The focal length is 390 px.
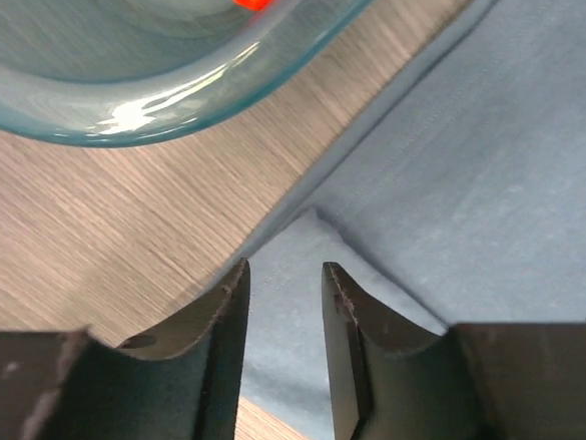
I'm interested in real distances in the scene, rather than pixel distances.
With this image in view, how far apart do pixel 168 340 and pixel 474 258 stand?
15.9 centimetres

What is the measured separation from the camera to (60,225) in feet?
0.661

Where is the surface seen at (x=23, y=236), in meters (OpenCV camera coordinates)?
(-0.142, 0.008, 0.206)

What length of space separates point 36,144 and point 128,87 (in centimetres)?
12.8

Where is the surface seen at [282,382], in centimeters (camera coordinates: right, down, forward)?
(-0.6, 9.4, 22.8)

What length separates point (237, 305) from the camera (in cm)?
11.3

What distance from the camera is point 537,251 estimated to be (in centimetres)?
18.5

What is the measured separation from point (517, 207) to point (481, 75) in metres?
0.062

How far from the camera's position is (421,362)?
4.4cm

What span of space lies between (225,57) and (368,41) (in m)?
0.091

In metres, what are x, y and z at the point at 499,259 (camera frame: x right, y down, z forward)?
(0.100, 0.019, 0.188)

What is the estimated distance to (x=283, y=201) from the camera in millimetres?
187

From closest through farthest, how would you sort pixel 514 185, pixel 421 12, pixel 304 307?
pixel 421 12, pixel 514 185, pixel 304 307

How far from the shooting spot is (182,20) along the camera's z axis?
0.160 metres

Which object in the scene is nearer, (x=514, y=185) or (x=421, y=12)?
(x=421, y=12)

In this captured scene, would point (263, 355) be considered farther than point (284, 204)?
Yes

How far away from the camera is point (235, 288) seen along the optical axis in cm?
11.4

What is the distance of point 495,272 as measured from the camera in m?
0.191

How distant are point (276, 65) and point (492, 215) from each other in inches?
5.40

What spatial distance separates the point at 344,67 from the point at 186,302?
142 mm

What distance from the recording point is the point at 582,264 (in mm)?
185

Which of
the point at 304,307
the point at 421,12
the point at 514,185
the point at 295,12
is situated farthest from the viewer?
the point at 304,307

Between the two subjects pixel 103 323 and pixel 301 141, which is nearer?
pixel 301 141
